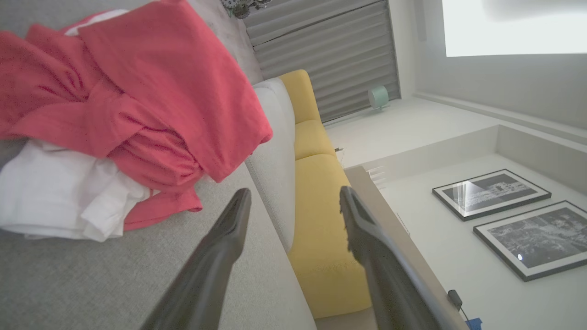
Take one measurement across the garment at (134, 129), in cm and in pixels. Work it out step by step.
Physical span ≈ 16.4 cm
Endpoints: (113, 18), (153, 222)
Span in pixels = √((153 − 113)² + (222 − 18)²) = 208 px
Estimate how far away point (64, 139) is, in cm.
13.2
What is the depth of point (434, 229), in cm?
152.6
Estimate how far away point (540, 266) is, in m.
1.071
